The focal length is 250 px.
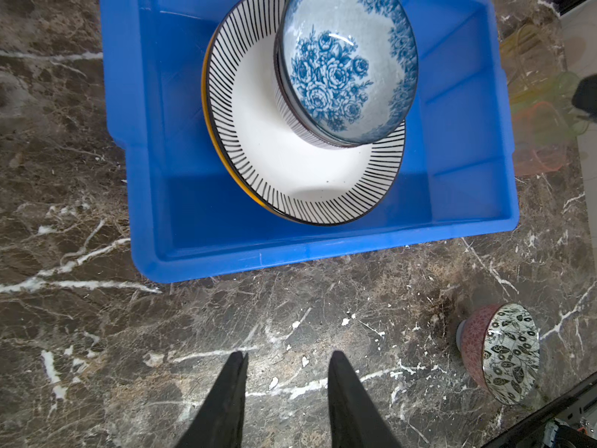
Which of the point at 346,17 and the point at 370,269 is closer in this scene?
the point at 346,17

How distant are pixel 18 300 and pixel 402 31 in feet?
1.180

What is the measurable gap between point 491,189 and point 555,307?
1.184 ft

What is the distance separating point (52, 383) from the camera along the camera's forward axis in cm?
19.0

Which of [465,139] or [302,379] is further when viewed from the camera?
[465,139]

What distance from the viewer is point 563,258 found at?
0.500m

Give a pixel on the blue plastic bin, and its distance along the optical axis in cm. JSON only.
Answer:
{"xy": [319, 252], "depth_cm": 18.2}

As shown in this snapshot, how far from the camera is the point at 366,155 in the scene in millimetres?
278

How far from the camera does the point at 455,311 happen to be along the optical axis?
37.7cm

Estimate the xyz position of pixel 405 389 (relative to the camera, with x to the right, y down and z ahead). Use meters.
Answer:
(0.138, 0.200, 0.331)

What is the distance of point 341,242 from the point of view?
0.190 meters

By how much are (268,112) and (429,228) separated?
0.577 ft

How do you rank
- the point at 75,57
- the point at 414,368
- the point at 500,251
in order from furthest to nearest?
the point at 500,251, the point at 414,368, the point at 75,57

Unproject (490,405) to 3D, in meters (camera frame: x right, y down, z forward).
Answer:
(0.291, 0.258, 0.395)

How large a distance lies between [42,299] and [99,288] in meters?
0.038

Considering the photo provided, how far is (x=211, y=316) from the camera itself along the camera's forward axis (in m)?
0.242

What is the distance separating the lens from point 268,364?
261 millimetres

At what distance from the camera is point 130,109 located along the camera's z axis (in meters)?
0.140
